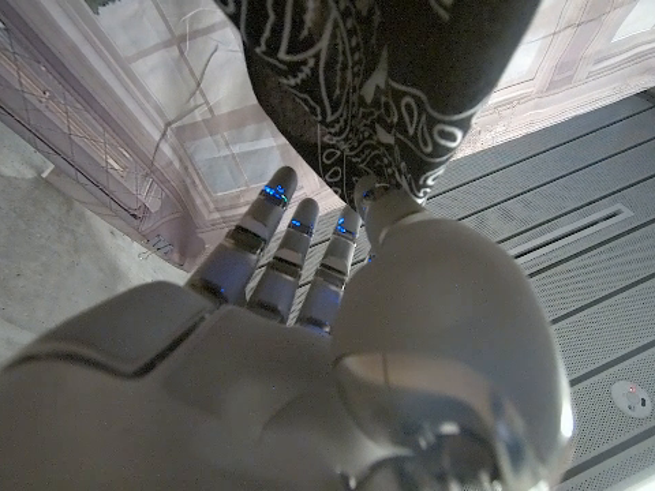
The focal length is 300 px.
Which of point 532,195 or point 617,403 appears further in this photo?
point 532,195

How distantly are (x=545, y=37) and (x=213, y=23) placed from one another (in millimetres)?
590

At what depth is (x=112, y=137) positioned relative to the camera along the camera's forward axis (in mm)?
572

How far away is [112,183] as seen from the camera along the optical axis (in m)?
0.62

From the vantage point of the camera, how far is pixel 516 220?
1.44m

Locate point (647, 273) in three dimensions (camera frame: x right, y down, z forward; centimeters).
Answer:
(132.6, 10.7, 116.7)

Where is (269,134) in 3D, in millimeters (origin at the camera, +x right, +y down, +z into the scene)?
(-107, -192, 586)

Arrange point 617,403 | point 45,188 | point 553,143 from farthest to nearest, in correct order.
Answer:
1. point 553,143
2. point 617,403
3. point 45,188

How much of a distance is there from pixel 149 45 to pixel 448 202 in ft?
4.72

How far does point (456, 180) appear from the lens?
1672 mm

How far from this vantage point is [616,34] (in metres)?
0.59

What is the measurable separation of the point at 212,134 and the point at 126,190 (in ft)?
0.71

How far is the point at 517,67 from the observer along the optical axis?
0.60m

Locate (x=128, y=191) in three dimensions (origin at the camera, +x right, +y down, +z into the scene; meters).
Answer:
(-0.401, -0.100, 0.650)

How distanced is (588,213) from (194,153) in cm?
168.9

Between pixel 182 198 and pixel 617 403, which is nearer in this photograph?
pixel 182 198

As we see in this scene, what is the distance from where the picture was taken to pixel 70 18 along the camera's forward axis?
1.485 ft

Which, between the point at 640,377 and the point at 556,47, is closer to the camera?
the point at 556,47

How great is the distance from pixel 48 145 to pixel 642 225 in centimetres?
203.0

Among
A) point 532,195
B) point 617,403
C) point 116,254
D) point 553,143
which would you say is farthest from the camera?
point 553,143

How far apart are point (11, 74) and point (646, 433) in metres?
1.74

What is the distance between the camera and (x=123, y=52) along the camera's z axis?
0.50m

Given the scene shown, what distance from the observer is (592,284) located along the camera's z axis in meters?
1.19
